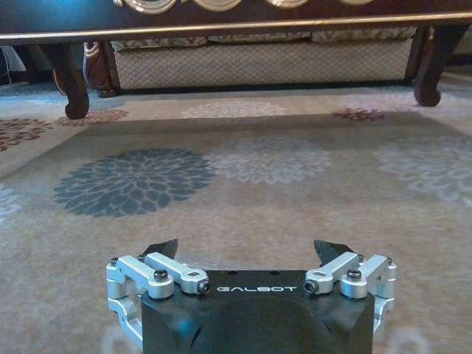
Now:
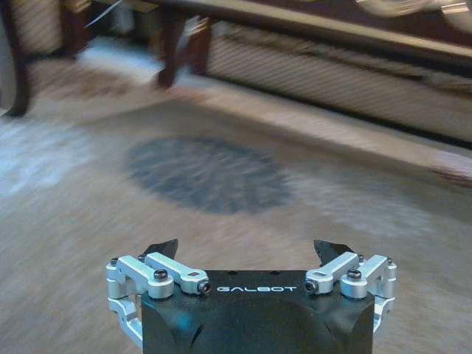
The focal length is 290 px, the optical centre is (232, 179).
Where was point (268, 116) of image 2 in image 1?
[185, 113]
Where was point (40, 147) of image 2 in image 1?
out of view
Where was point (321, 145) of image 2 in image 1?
[235, 125]
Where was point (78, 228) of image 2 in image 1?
[25, 266]
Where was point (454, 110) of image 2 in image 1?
[342, 59]
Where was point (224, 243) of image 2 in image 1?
[158, 233]
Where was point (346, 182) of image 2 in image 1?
[259, 150]
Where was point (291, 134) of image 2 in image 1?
[208, 124]
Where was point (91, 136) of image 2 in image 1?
[15, 186]
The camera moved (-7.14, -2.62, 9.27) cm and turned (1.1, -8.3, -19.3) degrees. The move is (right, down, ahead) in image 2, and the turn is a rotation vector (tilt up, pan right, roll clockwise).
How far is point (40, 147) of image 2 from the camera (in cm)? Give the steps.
Match in image 1: out of view, so can't triangulate
Depth by eye ≈ 56.9 cm
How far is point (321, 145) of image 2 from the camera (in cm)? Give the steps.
Match in image 1: (235, 125)
Lens distortion: small
Corrected for the turn = (235, 125) rotated by (-1.1, 8.3, 19.3) degrees = (294, 141)
Disparity in x = 294 - 321 = -27 px
Pixels from centre = 294 - 232 = 62 px
Depth = (focal length · move right - pixels from centre · move ahead) / disparity = (290 · (-7.14) - 62 · 9.27) / (-27) = (-2070.6 - 574.74) / (-27) = -2645.34 / (-27) = 98.0 cm
